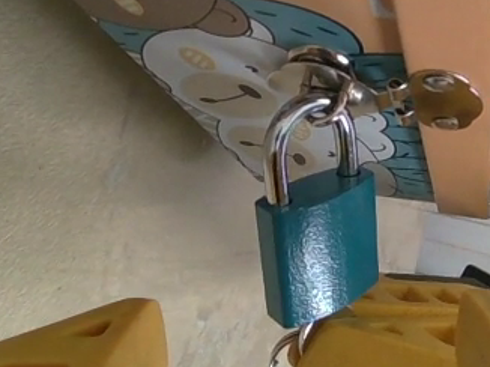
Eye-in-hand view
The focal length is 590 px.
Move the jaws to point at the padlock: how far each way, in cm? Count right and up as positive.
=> [0.1, 0.7]
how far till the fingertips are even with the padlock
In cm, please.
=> 1.9
